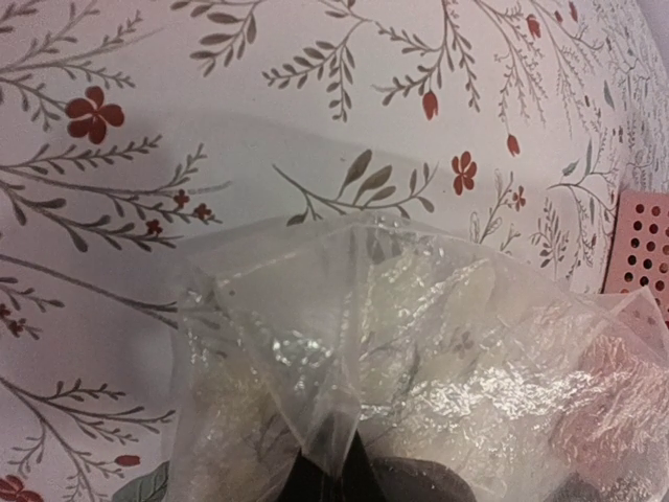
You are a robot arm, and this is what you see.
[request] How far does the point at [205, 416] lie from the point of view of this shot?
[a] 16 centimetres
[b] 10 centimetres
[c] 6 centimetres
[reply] b
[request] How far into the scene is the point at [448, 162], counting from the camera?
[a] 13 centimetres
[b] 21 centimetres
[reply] a
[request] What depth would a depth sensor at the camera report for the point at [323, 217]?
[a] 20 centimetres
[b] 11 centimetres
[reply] b
